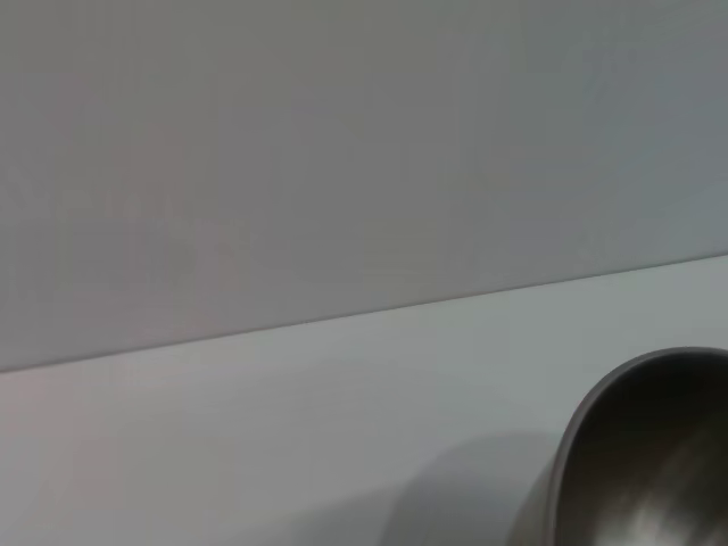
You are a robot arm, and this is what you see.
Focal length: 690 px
Camera distance of the spot at pixel (267, 328), in cm? Leave out the unit. 40.5
Is the spot at pixel (370, 463) or the spot at pixel (251, 102) the nearer one? spot at pixel (251, 102)
Now find how far the spot at pixel (267, 328) is from the spot at pixel (338, 129). Measure in cm. Leave out the unit. 13.6
If I'm looking through this camera, how far away is the spot at pixel (507, 315), in cm? Leave out the unit. 45.9
Taking 10cm as the threshold, is the spot at pixel (338, 129) beyond it from the camera? Write 1 for yes and 0 for no. 1
For this image, determine the depth of the spot at pixel (527, 47). Measure in cm. Leave out the unit. 33.3
Checking: how far is the spot at pixel (563, 167) from my camera right now, in cm? Leave out the unit. 40.3
